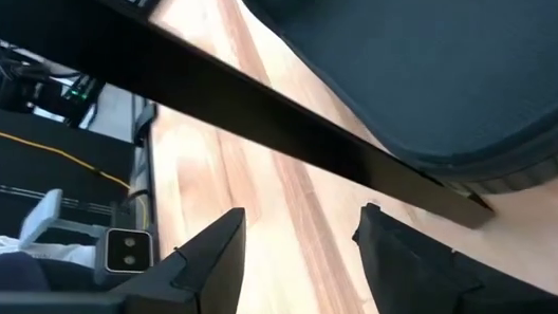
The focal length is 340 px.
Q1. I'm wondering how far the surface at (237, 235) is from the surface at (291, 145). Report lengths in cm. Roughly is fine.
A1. The distance is about 3 cm.

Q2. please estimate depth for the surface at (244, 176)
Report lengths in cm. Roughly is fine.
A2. It's about 28 cm away.

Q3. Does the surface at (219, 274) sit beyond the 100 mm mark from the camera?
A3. No.

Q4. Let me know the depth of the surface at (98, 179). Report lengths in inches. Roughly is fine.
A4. 97 in.

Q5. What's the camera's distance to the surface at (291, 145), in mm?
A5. It's 84 mm away.

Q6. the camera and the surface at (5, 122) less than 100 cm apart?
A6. No.

